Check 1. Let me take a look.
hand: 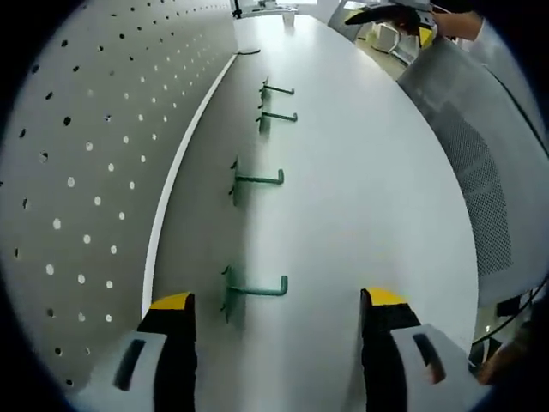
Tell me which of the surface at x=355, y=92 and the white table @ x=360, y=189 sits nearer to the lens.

Depth-wise, of the surface at x=355, y=92 and the white table @ x=360, y=189, the nearer is the white table @ x=360, y=189.

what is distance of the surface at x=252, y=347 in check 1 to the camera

From where the picture was taken, the surface at x=252, y=347 in check 1 is about 10.5 centimeters away.

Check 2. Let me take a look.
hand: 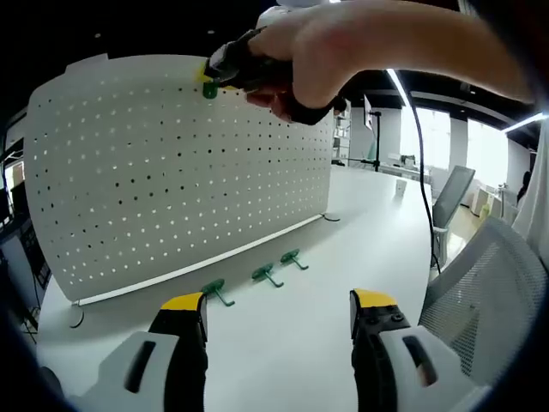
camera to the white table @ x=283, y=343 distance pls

From where the picture was taken, the white table @ x=283, y=343 is about 17.7 centimeters away.

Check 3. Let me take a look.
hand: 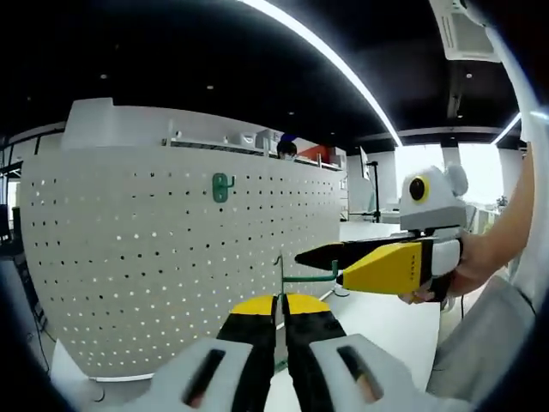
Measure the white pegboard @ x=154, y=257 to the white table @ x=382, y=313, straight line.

The distance separating the white pegboard @ x=154, y=257 and the white table @ x=382, y=313 is roughly 50.8 centimeters.

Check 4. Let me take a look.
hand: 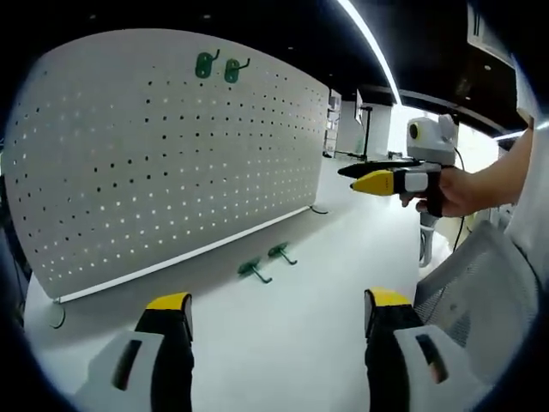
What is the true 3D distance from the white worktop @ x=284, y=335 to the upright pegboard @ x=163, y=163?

The Euclidean distance from the white worktop @ x=284, y=335 to the upright pegboard @ x=163, y=163 measures 27.3 centimeters.

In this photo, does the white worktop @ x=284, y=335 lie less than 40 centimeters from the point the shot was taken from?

Yes.

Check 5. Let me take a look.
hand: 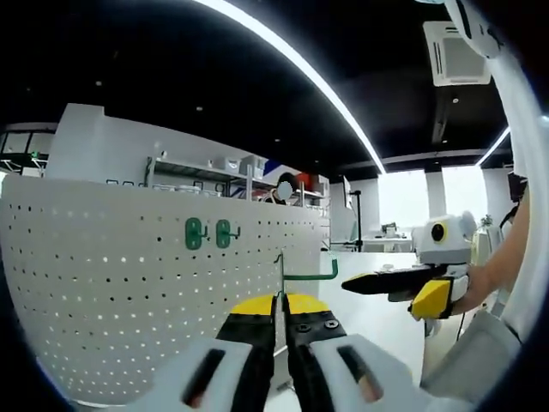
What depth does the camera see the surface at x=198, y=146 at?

From where the picture was taken, the surface at x=198, y=146 is about 271.4 centimeters away.

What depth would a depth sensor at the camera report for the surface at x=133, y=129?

The range from the camera to the surface at x=133, y=129 is 184.7 centimeters.

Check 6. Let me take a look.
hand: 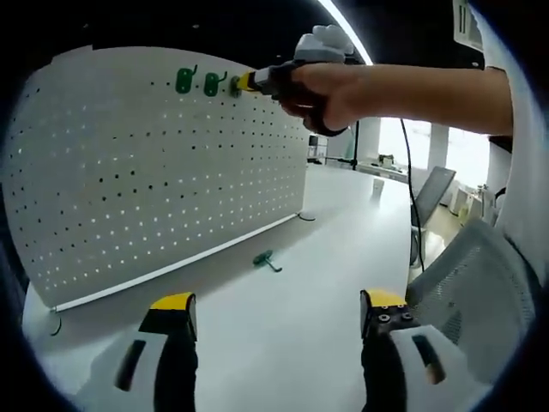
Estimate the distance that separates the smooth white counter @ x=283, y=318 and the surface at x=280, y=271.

A string stretched from the smooth white counter @ x=283, y=318 to the surface at x=280, y=271 would measure 10.2 centimeters.

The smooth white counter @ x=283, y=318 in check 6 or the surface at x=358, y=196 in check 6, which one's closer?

Comparing the surface at x=358, y=196 in check 6 with the smooth white counter @ x=283, y=318 in check 6, the nearer to the camera is the smooth white counter @ x=283, y=318 in check 6.

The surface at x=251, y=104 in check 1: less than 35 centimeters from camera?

Yes.

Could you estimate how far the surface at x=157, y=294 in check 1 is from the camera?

The distance from the camera to the surface at x=157, y=294 in check 1 comes out to 12.1 centimeters.

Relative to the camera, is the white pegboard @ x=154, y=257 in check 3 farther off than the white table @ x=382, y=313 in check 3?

No.

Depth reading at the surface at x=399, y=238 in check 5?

The scene depth at the surface at x=399, y=238 in check 5 is 306.9 centimeters.

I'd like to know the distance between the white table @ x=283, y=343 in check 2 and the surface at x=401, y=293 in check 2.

Measured in 3D, the distance from the white table @ x=283, y=343 in check 2 to the surface at x=401, y=293 in check 2 is 21.4 centimeters.

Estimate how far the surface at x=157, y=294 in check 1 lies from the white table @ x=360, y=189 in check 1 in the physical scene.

Going straight from the white table @ x=360, y=189 in check 1 to the surface at x=157, y=294 in check 1 covers 20.6 centimeters.

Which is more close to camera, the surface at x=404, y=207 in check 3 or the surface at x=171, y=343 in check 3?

For the surface at x=404, y=207 in check 3 versus the surface at x=171, y=343 in check 3, closer to the camera is the surface at x=404, y=207 in check 3.

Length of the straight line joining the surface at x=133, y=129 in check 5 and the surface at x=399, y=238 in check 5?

From the surface at x=133, y=129 in check 5 to the surface at x=399, y=238 in check 5 it is 509.0 centimeters.

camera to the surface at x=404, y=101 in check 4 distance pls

The distance from the camera to the surface at x=404, y=101 in check 4 comes out to 359.5 centimeters.

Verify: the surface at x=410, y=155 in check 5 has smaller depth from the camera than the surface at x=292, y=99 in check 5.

No.

